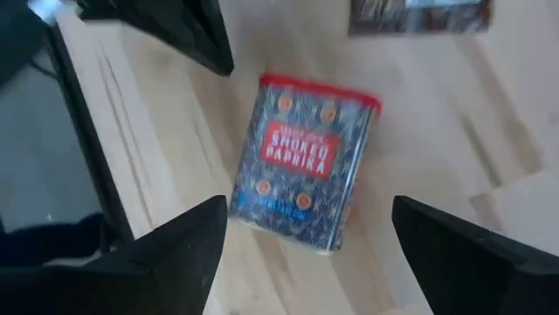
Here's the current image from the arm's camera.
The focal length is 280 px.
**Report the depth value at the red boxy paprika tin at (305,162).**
About 146 millimetres from the camera.

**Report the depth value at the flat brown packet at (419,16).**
About 172 millimetres from the camera.

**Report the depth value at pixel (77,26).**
About 250 millimetres from the camera.

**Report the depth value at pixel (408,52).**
About 176 millimetres from the camera.

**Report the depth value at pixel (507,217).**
About 160 millimetres from the camera.

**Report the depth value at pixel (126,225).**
About 231 millimetres from the camera.

